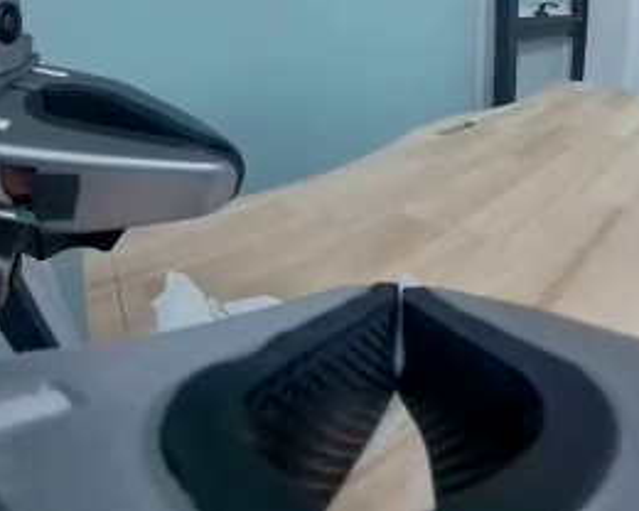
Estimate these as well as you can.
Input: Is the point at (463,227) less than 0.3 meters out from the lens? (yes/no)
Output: no
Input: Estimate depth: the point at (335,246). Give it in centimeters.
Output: From where the picture was taken, the point at (335,246) is about 45.4 centimeters away.
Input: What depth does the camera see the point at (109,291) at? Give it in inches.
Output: The point at (109,291) appears at a camera distance of 16.8 inches.
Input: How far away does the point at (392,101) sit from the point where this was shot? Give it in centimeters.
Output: The point at (392,101) lies at roughly 109.9 centimeters from the camera.
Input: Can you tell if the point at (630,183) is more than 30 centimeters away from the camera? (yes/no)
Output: yes
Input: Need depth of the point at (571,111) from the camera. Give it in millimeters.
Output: Along the camera's viewing axis, the point at (571,111) is 733 millimeters out.
